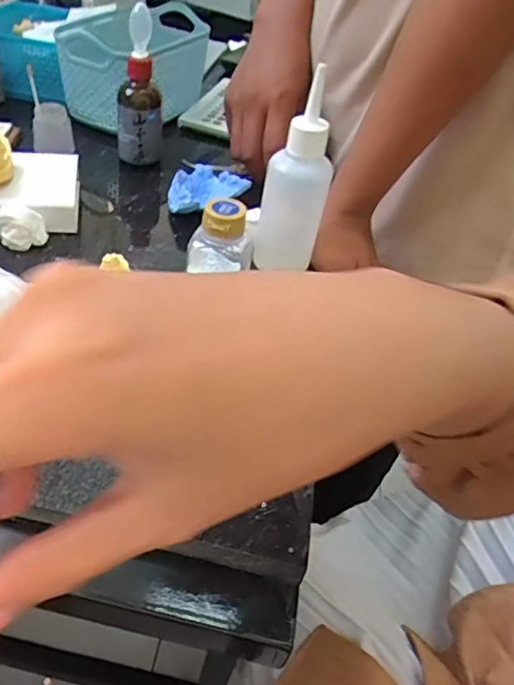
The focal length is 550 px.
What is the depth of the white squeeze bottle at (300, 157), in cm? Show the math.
Opposite edges: (321, 64), (279, 270)
Real span: about 15.2 cm
Span in the image = sqrt((321 - 279)^2 + (270 - 64)^2) = 210 px
Distance from the camera = focal length * real span / span in the image = 550 * 15.2 / 210 = 39.8 cm
